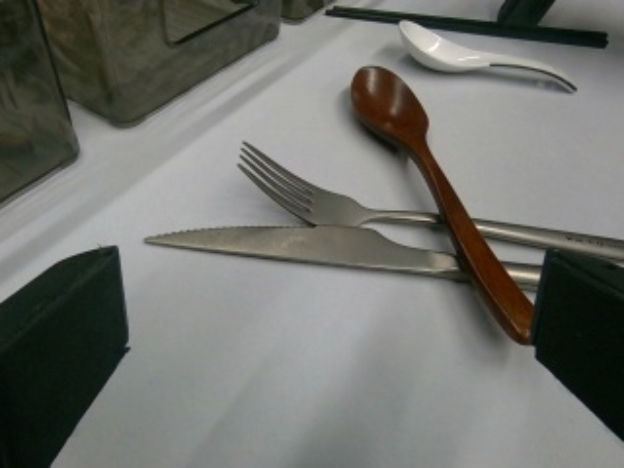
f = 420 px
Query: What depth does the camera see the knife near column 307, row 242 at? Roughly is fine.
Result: 18 centimeters, roughly.
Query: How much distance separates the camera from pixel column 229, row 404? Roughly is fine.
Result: Around 14 centimeters.
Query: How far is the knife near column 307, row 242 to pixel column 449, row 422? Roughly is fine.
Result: roughly 8 centimeters
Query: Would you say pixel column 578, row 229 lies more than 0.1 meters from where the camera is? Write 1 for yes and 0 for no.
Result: 1
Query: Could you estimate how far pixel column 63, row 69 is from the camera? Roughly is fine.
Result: About 20 centimeters from the camera.
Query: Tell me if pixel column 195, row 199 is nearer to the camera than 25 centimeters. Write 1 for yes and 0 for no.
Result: 1
